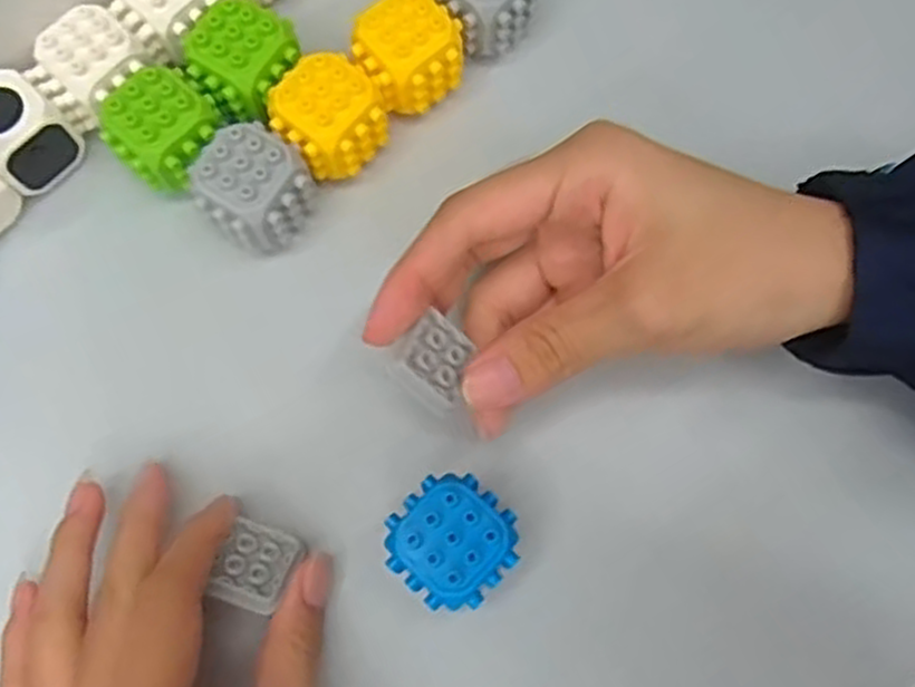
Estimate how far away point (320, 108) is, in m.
0.29
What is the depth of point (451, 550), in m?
0.25
